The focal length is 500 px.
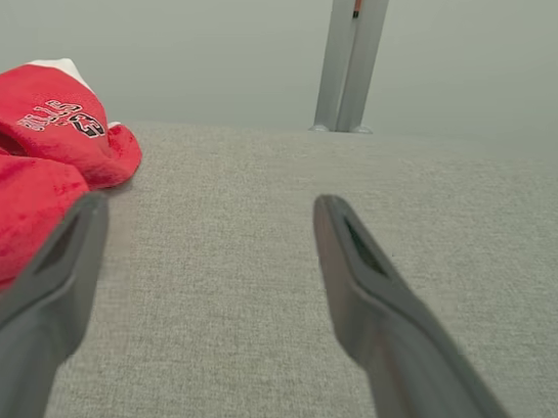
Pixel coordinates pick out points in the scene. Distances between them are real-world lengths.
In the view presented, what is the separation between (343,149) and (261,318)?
0.731ft

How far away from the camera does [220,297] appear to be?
10.64 inches

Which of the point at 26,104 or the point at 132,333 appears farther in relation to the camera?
the point at 26,104

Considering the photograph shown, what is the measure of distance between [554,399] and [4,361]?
253mm

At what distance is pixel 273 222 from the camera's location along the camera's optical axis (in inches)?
13.02

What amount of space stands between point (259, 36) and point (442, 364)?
0.703 metres

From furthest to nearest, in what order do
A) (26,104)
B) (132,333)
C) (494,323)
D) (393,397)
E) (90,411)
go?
(26,104)
(494,323)
(132,333)
(90,411)
(393,397)

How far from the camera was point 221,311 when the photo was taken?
0.263m

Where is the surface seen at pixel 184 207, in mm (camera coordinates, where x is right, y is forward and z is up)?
(-64, 333, 1)

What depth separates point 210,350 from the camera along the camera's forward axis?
24.2cm

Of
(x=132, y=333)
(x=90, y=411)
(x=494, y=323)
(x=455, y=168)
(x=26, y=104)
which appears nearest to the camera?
(x=90, y=411)

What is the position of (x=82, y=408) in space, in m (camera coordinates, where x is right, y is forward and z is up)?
(-0.085, 0.209, -0.087)

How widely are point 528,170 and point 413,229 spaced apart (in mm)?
164

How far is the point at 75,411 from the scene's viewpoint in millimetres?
208

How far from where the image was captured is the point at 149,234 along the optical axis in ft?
1.005

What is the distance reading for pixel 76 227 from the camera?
0.090 metres

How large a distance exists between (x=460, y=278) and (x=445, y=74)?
0.548 metres

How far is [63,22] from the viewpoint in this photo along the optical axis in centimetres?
66.8

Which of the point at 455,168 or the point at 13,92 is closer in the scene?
the point at 13,92

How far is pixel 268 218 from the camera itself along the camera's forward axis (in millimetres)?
334

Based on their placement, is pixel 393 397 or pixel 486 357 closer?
pixel 393 397

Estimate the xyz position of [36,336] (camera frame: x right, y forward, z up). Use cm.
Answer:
(-3.6, 7.0, -1.9)

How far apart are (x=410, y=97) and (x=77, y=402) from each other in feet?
2.299
